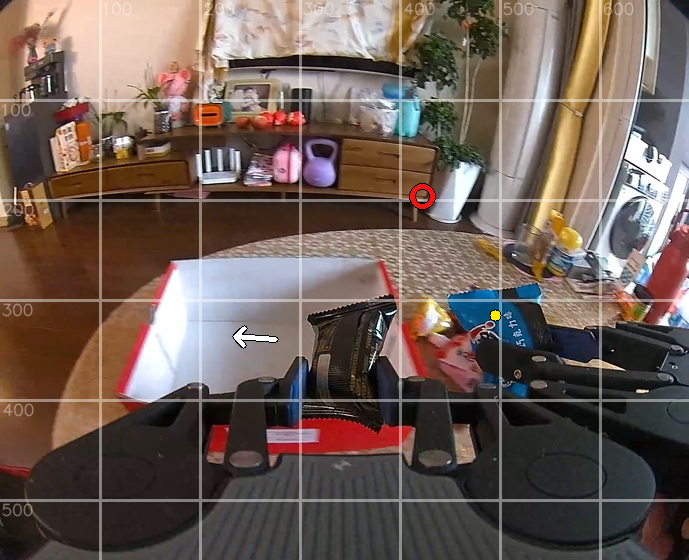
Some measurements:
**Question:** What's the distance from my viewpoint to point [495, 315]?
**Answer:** 0.6 ft

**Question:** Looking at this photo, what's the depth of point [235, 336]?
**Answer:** 1.4 ft

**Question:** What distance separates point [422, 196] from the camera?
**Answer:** 5.7 ft

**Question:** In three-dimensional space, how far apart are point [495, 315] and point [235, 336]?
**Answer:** 1.2 ft

